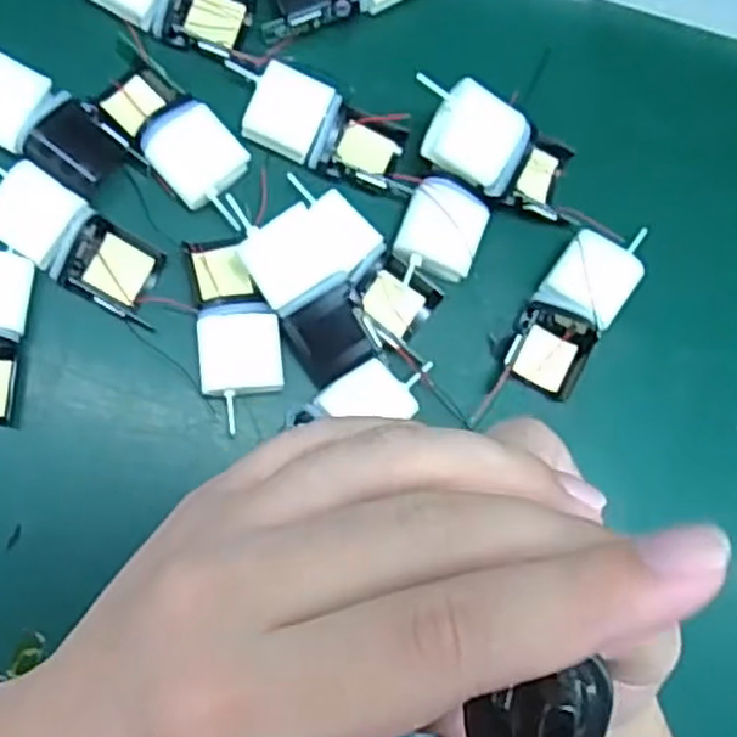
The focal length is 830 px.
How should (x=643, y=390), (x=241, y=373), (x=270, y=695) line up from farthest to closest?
(x=643, y=390)
(x=241, y=373)
(x=270, y=695)

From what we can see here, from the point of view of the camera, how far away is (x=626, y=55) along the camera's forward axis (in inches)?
17.68

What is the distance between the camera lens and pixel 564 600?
0.444 ft

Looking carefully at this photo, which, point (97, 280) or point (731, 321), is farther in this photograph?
point (731, 321)

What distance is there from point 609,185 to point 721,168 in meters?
0.064

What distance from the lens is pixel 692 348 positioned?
1.409 feet

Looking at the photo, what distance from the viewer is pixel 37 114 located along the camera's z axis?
0.376 metres

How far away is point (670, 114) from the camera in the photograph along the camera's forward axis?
44.4cm

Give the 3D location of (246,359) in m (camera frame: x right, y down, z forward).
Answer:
(-0.056, -0.004, 0.376)

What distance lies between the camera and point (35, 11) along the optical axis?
395 millimetres

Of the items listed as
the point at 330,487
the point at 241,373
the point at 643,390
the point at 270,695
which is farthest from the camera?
the point at 643,390

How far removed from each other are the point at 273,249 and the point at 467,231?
0.307 feet

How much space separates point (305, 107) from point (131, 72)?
3.38 inches

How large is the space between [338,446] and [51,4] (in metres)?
0.322

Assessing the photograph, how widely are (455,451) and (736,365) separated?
12.02 inches

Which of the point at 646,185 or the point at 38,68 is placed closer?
the point at 38,68

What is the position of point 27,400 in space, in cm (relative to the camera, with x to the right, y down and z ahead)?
(-15.7, 1.5, 37.2)

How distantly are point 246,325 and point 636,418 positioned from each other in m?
0.194

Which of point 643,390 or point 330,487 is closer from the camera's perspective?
point 330,487

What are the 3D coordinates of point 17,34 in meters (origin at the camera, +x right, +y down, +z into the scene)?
(-0.165, -0.157, 0.392)

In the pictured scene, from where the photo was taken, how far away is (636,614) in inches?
5.28

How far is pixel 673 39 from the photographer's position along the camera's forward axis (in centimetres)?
45.2

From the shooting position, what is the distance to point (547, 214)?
1.374 feet
